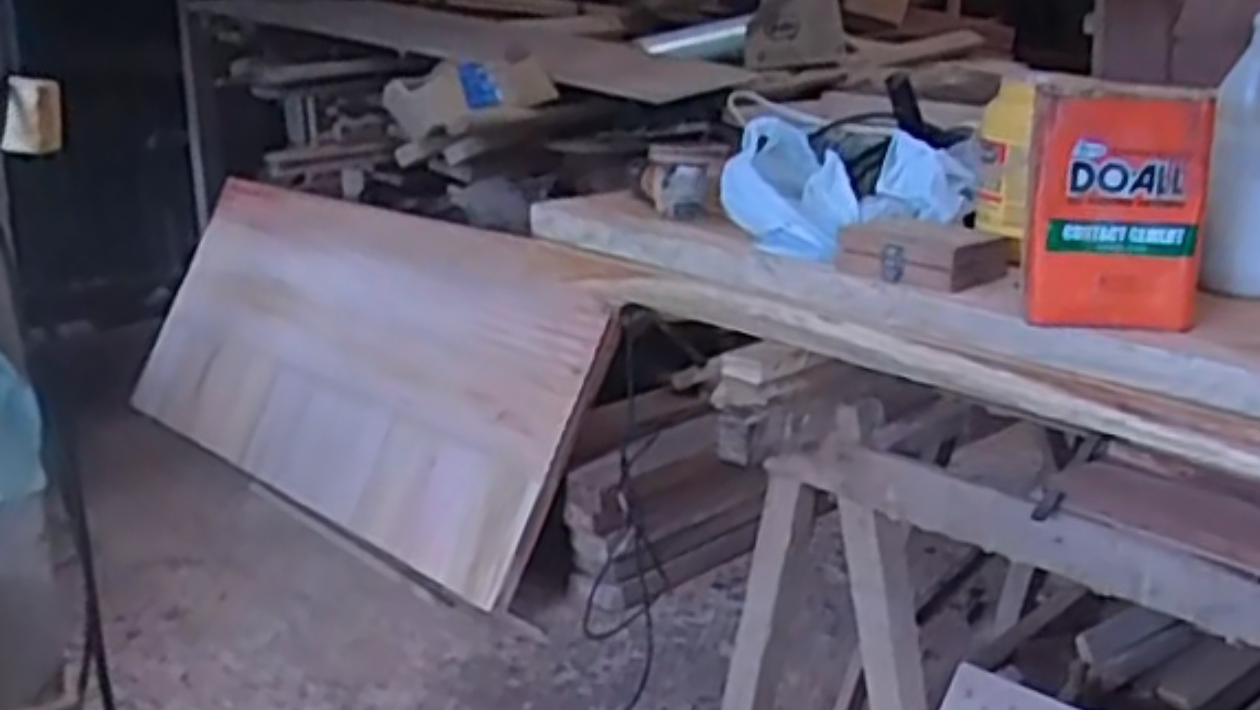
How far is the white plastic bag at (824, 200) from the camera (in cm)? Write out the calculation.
Endpoints: (719, 181), (970, 207)
Actual size ~ 33.1 cm
Size in pixels = sqrt((970 - 719)**2 + (207 - 181)**2) = 252 px
Focal length ~ 1240 px
Distance = focal length * actual size / size in pixels = 1240 * 33.1 / 252 = 162.9 cm
